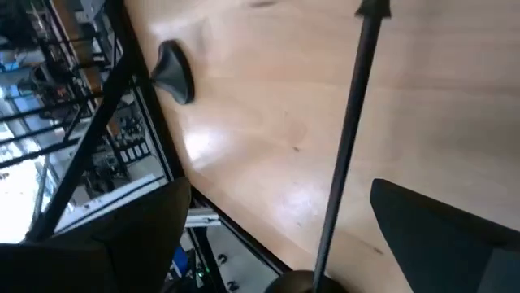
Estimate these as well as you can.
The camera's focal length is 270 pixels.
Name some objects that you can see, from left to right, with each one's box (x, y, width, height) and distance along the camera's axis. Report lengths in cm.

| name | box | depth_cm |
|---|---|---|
| black rod | [26, 55, 106, 187] | 37.2 |
| black metal frame | [26, 0, 265, 293] | 37.5 |
| black rod | [73, 60, 34, 12] | 142.3 |
| black rod | [192, 186, 100, 89] | 29.7 |

